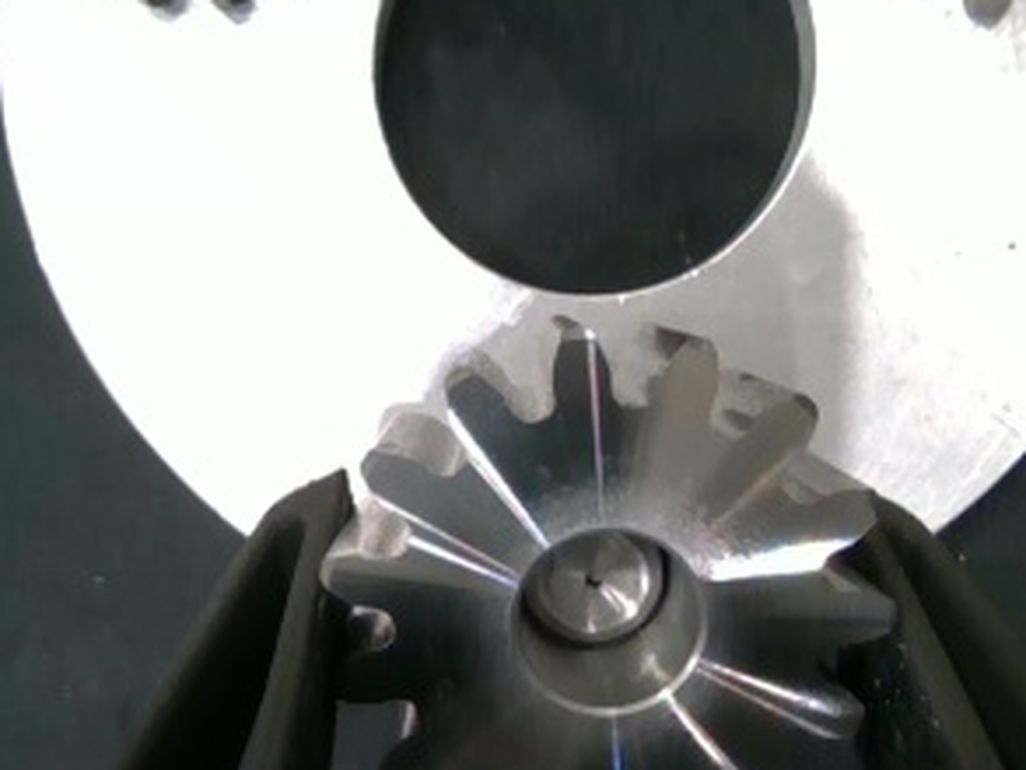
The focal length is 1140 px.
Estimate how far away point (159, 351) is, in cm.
13.9
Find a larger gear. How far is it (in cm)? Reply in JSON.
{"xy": [611, 603], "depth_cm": 10.4}
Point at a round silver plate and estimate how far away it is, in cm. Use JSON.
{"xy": [915, 292], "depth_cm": 13.2}
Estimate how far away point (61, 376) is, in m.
0.15
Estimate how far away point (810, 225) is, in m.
0.13
